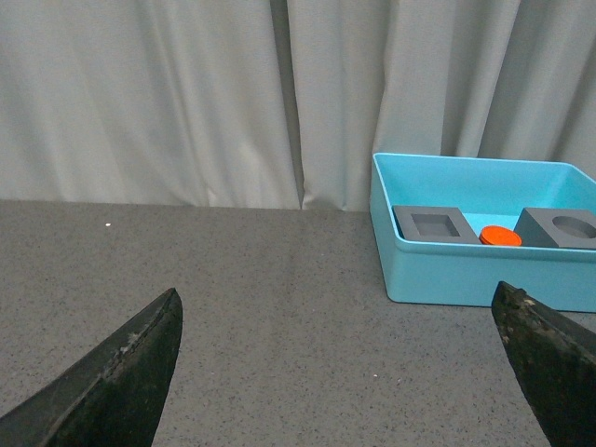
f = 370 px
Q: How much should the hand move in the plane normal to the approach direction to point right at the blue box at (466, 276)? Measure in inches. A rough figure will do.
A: right by 7 in, down by 8 in
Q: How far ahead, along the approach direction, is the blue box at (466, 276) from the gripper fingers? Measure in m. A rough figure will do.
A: 0.27 m
